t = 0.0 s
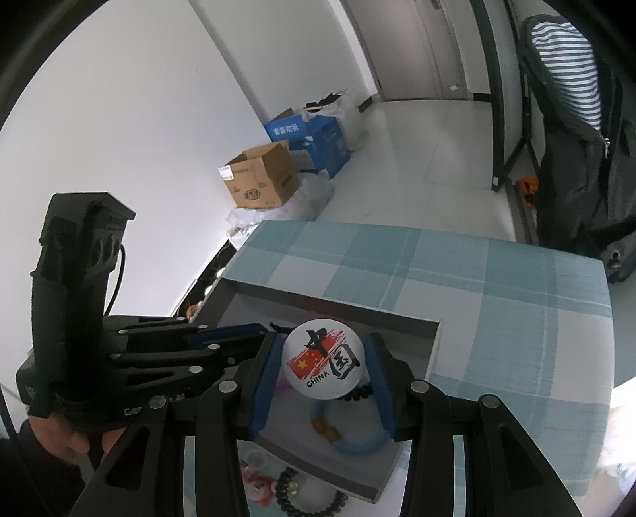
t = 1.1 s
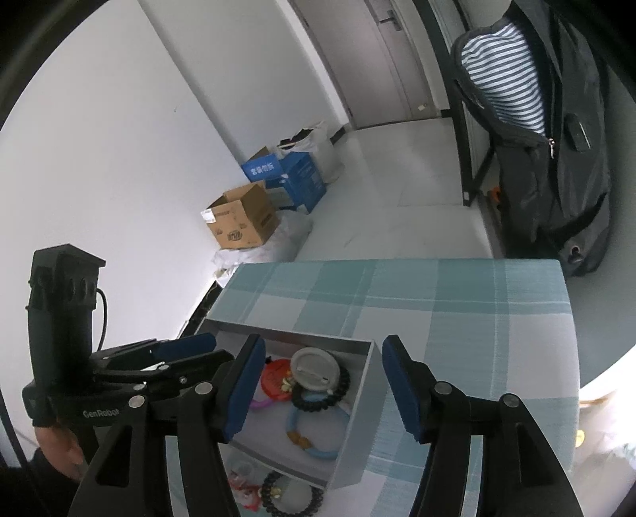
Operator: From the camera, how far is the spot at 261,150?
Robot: 1263 mm
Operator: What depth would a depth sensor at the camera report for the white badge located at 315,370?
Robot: 188 mm
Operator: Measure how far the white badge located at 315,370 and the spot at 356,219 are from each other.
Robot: 958 mm
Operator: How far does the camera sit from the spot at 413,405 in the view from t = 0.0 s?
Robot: 68 mm
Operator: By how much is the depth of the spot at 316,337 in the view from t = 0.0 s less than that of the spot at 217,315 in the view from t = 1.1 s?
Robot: 203 mm
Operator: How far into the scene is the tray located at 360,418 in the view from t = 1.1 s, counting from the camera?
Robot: 125 mm
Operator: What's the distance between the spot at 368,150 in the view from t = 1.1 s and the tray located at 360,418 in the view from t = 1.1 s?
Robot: 1797 mm
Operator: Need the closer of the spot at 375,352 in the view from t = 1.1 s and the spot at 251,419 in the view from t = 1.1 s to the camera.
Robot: the spot at 375,352 in the view from t = 1.1 s
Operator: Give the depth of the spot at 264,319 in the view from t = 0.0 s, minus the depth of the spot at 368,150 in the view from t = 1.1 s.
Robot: -1386 mm
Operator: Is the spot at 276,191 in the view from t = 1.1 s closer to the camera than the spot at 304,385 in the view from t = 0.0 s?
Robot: no
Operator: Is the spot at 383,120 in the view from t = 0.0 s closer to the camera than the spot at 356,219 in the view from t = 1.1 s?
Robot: no
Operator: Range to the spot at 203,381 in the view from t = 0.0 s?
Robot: 100 mm
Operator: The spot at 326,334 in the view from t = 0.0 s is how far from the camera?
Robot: 121 mm
